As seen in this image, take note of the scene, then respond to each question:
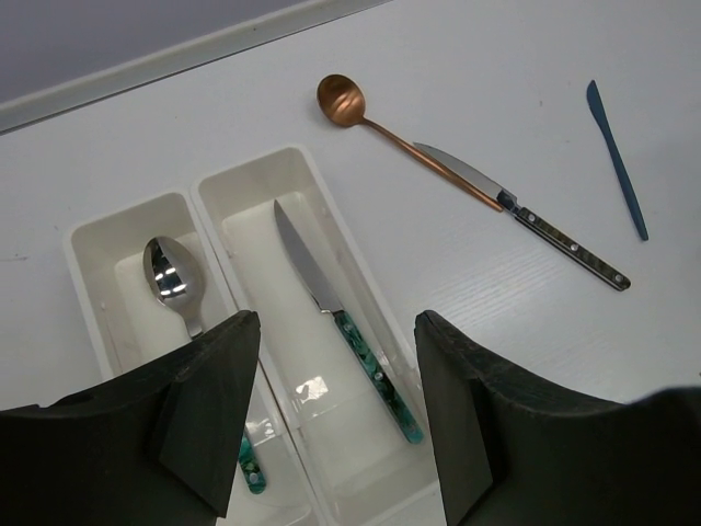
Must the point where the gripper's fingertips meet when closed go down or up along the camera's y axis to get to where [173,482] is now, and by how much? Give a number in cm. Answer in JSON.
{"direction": "down", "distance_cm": 2.3}

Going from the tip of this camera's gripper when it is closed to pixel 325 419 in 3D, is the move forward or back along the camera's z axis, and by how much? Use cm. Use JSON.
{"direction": "forward", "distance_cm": 18.2}

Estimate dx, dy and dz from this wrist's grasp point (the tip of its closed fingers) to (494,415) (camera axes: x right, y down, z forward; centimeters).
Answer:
(2.8, 0.7, -8.3)

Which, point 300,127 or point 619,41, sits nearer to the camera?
point 300,127

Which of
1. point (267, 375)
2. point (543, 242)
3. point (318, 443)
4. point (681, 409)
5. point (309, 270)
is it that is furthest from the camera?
point (543, 242)

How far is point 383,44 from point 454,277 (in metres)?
0.269

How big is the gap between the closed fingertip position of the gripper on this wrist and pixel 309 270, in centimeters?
21.9

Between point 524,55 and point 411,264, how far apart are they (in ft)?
0.915

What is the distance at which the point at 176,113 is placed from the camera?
419 mm

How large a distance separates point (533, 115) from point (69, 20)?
0.459 m

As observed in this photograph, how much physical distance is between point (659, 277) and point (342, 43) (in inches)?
15.35

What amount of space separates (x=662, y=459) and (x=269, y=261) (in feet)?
1.146

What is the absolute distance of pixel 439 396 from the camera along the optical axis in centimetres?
10.8

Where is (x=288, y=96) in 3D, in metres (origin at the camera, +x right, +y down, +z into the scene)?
(-0.066, -0.174, 0.431)

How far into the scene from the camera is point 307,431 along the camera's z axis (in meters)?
0.325

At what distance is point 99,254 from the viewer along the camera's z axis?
13.32 inches

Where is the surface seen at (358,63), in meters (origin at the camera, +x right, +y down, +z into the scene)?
(0.005, -0.217, 0.449)

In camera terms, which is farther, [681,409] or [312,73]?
[312,73]

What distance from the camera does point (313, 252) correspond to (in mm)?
374

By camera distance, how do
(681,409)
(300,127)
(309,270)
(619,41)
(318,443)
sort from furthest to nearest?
1. (619,41)
2. (300,127)
3. (309,270)
4. (318,443)
5. (681,409)

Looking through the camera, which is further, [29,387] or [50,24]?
[50,24]

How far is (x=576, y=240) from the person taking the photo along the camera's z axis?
15.49 inches

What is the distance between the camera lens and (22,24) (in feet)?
1.257

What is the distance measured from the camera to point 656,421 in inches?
1.37

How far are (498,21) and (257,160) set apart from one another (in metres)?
0.338

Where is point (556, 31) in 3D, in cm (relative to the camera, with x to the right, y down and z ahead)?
(22.9, -26.7, 47.7)

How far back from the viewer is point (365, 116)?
1.403ft
